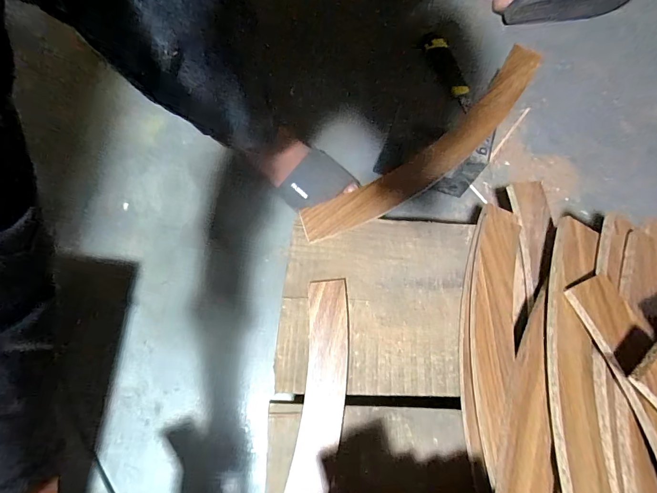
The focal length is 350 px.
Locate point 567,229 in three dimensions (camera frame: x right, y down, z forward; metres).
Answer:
(0.276, -0.020, 0.410)

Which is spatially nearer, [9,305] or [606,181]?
[9,305]

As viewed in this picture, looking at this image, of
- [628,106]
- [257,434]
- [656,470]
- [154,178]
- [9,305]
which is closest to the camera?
[9,305]

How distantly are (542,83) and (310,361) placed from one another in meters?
0.657

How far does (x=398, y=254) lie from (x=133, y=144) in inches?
19.09

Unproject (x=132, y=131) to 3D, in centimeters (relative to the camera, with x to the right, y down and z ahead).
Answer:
(-33.6, -19.7, 60.9)

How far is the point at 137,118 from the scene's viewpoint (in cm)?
61.1

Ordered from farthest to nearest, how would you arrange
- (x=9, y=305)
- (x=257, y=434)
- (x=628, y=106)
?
(x=628, y=106) → (x=257, y=434) → (x=9, y=305)

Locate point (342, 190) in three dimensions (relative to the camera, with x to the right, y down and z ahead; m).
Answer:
(0.022, -0.090, 0.566)

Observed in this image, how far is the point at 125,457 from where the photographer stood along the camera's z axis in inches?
19.26

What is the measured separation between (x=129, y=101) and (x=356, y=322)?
53.7cm

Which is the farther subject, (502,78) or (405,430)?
(502,78)

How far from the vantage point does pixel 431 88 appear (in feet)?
2.149

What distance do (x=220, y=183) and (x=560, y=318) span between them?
1.715 feet

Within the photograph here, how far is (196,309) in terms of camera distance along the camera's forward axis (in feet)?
1.817

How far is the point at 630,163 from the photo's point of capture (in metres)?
0.646

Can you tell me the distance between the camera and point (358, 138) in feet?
2.165

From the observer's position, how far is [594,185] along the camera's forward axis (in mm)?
614

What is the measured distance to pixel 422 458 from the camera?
0.410 m

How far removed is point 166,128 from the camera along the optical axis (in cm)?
61.1

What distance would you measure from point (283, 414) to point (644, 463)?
0.358 meters

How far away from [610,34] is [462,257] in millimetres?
623
